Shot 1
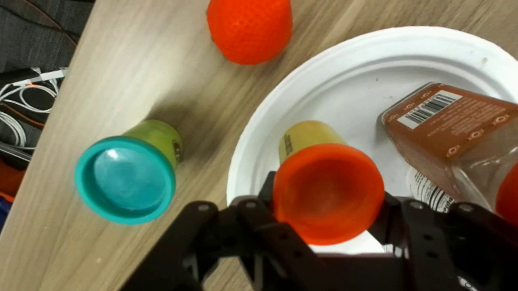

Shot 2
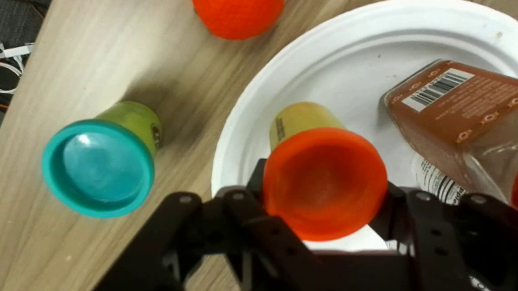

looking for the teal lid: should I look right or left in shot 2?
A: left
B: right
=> A
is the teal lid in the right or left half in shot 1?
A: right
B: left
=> B
